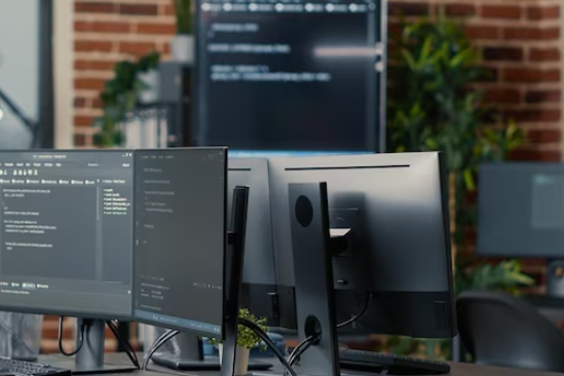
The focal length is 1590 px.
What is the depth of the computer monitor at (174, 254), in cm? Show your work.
Edge pixels: (179, 147), (179, 330)
True size ≈ 34.5 cm
Apparent size = 330 − 147 = 183 px
Distance from the camera = focal length × true size ÷ apparent size = 1590 × 34.5 ÷ 183 = 299.8 cm
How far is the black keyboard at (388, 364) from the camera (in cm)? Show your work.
Edge pixels: (339, 358), (449, 370)
True size ≈ 23.5 cm
Apparent size = √((449 − 339)² + (370 − 358)²) = 111 px
Distance from the camera = focal length × true size ÷ apparent size = 1590 × 23.5 ÷ 111 = 336.6 cm
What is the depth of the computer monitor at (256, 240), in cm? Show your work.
Edge pixels: (245, 155), (258, 316)
True size ≈ 33.7 cm
Apparent size = √((258 − 245)² + (316 − 155)²) = 162 px
Distance from the camera = focal length × true size ÷ apparent size = 1590 × 33.7 ÷ 162 = 330.8 cm
